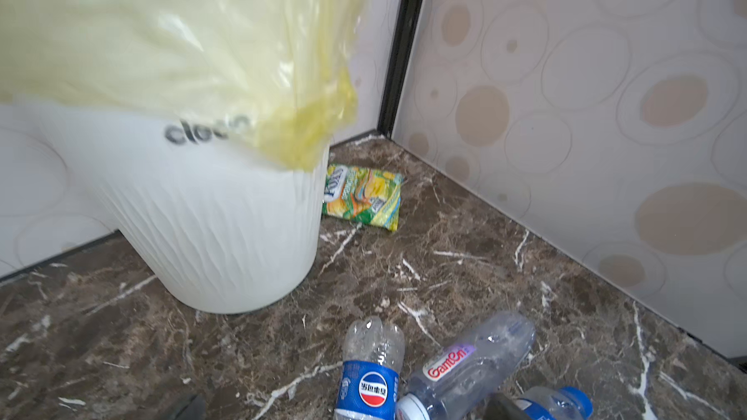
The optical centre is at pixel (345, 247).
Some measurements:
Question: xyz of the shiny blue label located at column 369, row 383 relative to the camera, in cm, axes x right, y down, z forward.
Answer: [2.4, 11.3, 25.5]

